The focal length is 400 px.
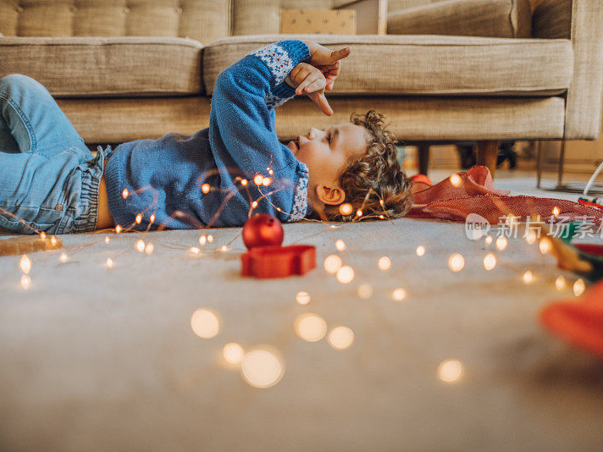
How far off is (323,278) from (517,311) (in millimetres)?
223

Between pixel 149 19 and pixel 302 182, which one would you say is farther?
pixel 149 19

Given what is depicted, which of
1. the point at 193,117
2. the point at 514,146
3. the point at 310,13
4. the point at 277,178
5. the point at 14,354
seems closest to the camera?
the point at 14,354

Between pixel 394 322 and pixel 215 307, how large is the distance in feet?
0.60

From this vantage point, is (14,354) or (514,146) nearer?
(14,354)

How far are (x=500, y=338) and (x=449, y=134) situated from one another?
49.1 inches

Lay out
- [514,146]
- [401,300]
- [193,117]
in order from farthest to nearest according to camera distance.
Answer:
1. [514,146]
2. [193,117]
3. [401,300]

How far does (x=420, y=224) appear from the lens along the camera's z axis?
92 centimetres

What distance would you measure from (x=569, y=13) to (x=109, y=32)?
2079 mm

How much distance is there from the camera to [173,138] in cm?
100

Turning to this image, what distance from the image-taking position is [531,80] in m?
1.38

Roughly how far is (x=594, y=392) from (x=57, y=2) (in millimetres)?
2634

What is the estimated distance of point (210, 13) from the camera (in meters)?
2.15

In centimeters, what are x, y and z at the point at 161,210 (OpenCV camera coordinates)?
(-31, -3, 90)

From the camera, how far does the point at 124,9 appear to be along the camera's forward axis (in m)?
2.14

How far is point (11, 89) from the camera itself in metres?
1.03

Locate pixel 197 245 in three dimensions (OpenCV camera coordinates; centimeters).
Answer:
(-18, 4, 73)

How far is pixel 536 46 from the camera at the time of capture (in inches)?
53.6

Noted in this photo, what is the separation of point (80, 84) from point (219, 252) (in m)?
1.06

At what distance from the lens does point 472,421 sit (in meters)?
0.25

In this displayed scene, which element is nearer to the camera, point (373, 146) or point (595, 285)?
point (595, 285)

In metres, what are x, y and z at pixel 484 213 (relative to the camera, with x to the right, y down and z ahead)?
(0.42, -0.03, 0.91)

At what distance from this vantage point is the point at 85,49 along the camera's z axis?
1362 mm
